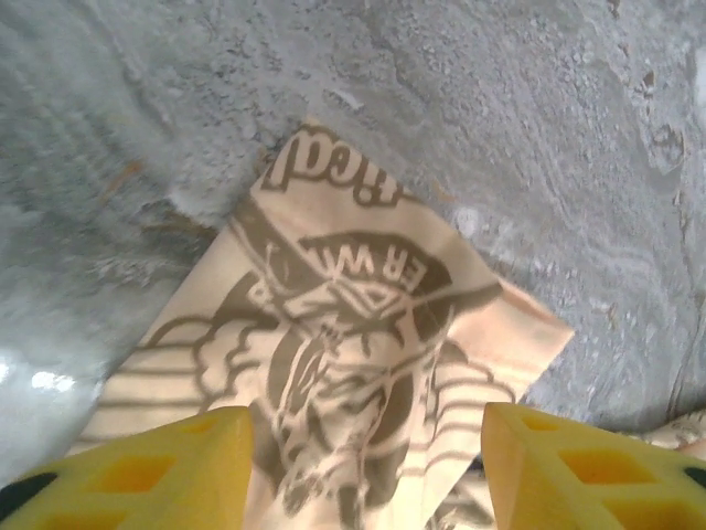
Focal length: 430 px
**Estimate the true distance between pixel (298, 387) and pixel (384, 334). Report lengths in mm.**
That's roughly 28 millimeters.

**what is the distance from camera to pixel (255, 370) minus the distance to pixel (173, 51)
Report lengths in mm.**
Pixel (255, 370) is 24 millimeters farther back.

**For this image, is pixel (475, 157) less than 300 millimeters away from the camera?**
yes

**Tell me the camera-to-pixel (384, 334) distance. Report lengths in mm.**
It's 126 millimeters away.

